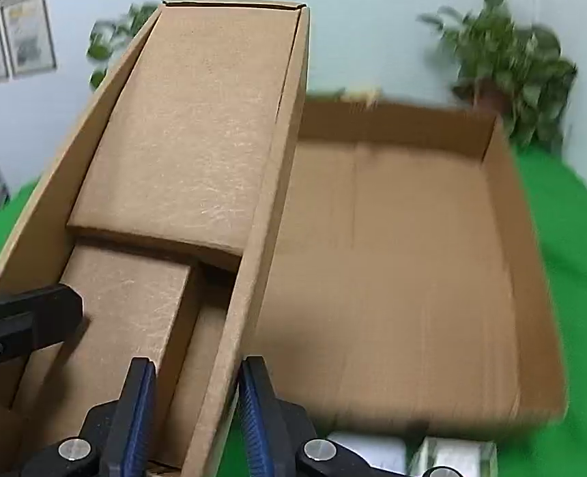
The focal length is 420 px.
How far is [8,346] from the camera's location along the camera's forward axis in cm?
9.2

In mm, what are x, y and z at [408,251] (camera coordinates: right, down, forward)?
(120, 12, 424)

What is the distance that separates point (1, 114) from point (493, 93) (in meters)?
1.985

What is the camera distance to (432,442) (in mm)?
279

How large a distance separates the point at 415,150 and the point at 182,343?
0.466 metres

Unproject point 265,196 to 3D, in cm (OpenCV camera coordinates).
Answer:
(-0.8, -1.3, 12.7)

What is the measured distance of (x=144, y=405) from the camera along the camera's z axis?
0.088 metres

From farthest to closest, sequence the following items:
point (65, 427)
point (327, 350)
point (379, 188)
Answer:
point (379, 188), point (327, 350), point (65, 427)

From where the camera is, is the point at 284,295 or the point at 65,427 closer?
the point at 65,427

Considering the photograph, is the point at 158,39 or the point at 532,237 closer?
the point at 158,39

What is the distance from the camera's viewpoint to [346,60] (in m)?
1.292

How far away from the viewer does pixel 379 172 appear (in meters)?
0.499

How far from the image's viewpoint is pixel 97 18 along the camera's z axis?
4.252 feet

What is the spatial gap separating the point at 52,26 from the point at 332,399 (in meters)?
1.694

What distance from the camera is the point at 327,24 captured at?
123.3 centimetres

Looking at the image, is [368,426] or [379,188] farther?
[379,188]

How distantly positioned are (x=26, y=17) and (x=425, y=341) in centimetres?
182.1

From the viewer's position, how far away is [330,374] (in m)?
0.338

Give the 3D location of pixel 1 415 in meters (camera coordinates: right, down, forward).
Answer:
(-0.091, 0.058, 0.102)

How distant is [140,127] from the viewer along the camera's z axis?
150mm

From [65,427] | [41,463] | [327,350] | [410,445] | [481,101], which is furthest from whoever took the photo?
[481,101]

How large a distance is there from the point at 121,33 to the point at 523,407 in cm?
134.1

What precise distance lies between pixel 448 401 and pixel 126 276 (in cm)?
29.4
